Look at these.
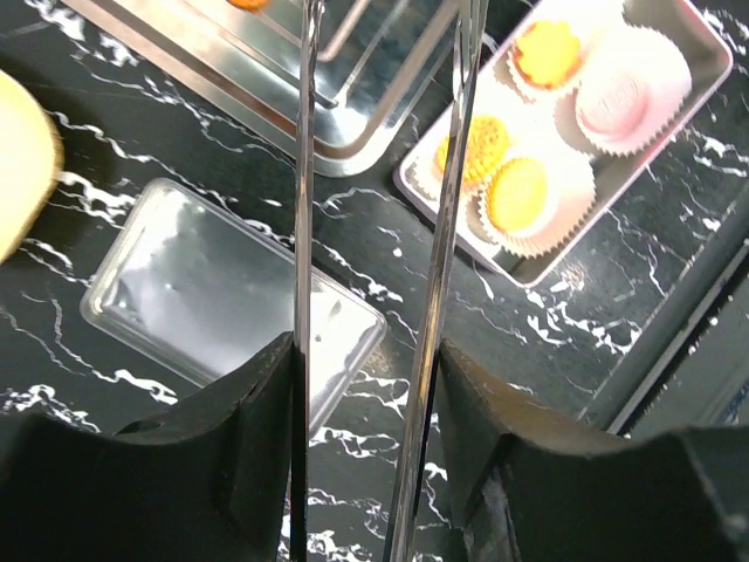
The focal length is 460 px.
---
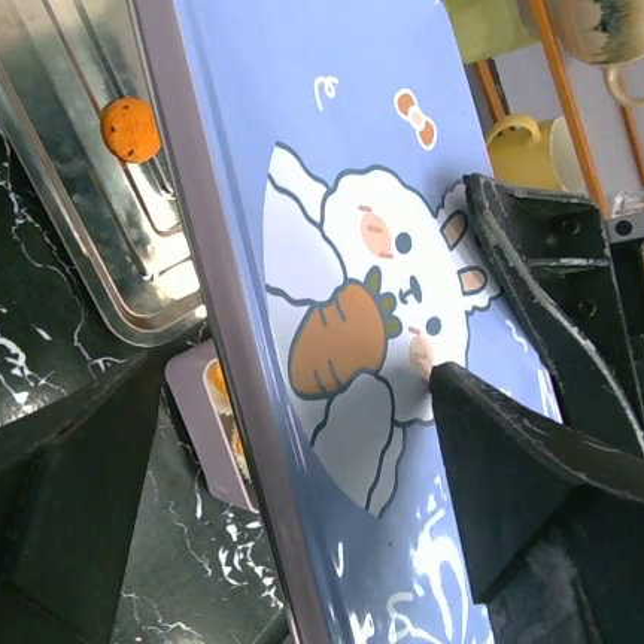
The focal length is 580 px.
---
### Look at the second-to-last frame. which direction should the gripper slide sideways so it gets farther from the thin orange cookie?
Left

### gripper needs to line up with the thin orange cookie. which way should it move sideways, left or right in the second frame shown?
Left

